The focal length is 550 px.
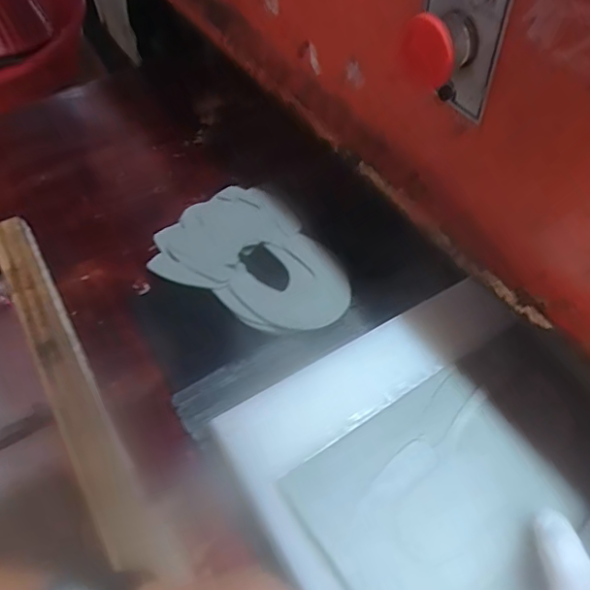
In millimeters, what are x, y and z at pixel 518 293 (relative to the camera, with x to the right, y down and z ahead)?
(144, -1, 358)

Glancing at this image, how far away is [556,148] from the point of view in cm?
29.9

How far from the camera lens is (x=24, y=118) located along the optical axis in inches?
28.58

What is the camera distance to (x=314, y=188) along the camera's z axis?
2.091 feet

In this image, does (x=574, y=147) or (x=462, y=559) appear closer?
(x=574, y=147)

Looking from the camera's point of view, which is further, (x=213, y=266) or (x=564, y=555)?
(x=213, y=266)

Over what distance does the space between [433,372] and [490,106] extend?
0.617 ft

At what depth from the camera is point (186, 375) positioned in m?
0.470

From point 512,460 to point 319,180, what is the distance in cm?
38.0

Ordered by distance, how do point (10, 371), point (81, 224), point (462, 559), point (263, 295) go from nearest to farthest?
1. point (462, 559)
2. point (263, 295)
3. point (81, 224)
4. point (10, 371)

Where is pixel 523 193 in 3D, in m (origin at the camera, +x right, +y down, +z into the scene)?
(0.136, -0.060, 0.333)

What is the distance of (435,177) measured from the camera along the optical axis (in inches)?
15.27

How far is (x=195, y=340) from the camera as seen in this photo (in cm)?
49.3

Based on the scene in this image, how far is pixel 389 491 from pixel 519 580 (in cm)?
8.8

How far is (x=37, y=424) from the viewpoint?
1.189 meters

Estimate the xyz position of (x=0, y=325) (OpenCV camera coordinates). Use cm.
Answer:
(-63.1, 6.6, 117.2)

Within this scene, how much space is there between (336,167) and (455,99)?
29.4 cm

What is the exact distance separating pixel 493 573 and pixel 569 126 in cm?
25.3

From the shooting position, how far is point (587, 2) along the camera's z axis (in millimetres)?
248

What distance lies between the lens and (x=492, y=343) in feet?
1.363

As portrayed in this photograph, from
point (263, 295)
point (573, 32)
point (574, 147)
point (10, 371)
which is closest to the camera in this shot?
point (573, 32)

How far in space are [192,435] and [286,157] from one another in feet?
1.126

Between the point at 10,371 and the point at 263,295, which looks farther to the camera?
the point at 10,371
